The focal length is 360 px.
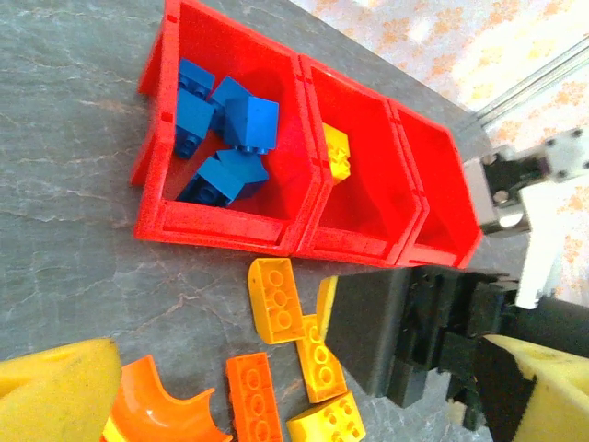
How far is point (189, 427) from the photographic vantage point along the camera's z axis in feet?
0.689

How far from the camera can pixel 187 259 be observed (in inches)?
10.55

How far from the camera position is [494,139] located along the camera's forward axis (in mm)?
825

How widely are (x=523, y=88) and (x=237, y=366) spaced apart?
0.847m

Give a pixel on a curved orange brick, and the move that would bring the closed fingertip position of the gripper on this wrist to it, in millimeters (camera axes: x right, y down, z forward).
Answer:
(155, 405), offset (-75, 67, 105)

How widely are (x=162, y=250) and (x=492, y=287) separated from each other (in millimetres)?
209

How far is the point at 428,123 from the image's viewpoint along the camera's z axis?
435mm

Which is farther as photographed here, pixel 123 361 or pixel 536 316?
pixel 123 361

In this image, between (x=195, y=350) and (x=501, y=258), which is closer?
(x=195, y=350)

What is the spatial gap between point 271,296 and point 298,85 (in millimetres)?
178

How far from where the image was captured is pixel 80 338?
0.209m

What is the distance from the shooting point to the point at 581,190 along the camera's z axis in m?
0.669

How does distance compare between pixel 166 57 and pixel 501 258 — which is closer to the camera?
pixel 166 57

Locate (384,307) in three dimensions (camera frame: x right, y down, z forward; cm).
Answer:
(4.1, 3.7, 15.7)

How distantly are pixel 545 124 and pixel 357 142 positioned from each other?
574 mm

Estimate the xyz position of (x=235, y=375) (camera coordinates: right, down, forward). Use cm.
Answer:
(-3.5, 9.9, 23.3)

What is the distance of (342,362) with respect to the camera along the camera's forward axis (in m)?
0.172

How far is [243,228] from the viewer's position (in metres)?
0.260
